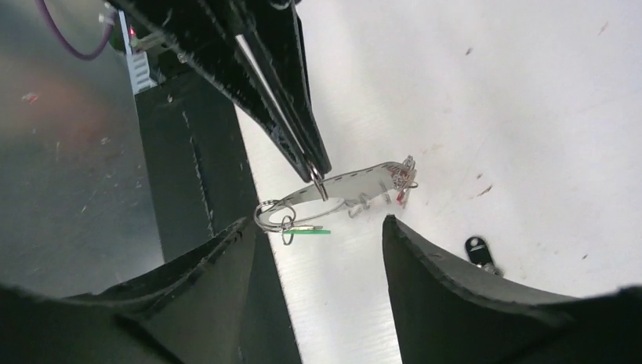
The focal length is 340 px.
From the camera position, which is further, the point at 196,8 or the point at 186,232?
the point at 186,232

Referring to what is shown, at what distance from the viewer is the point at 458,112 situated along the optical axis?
368 mm

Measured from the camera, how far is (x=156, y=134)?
42.4cm

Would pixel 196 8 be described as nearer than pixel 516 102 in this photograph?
Yes

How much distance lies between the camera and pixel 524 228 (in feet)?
1.10

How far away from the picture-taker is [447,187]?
0.36 metres

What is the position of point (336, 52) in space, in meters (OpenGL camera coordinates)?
(0.019, 0.154, -0.405)

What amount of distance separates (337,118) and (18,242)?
0.44 metres

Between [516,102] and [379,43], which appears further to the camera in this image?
[379,43]

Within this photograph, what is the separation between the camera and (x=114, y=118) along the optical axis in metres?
0.44

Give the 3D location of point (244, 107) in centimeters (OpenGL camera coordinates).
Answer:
(-2.9, 2.8, -12.9)

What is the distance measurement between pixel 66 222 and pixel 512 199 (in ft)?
1.72

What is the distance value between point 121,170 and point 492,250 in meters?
0.44

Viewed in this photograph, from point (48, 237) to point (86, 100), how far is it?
0.18 meters

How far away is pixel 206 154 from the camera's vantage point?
0.41 metres

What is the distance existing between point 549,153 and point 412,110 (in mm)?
146

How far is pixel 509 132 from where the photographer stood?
0.36m

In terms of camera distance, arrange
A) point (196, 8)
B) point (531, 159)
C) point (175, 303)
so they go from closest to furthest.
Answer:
1. point (175, 303)
2. point (196, 8)
3. point (531, 159)

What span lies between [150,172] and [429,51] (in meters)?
0.36

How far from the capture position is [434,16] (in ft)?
1.29

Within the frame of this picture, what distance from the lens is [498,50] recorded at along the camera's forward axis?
0.37 m

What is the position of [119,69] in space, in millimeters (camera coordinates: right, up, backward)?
(-272, 152, -454)

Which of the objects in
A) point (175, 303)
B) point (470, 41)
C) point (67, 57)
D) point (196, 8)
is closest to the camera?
point (175, 303)
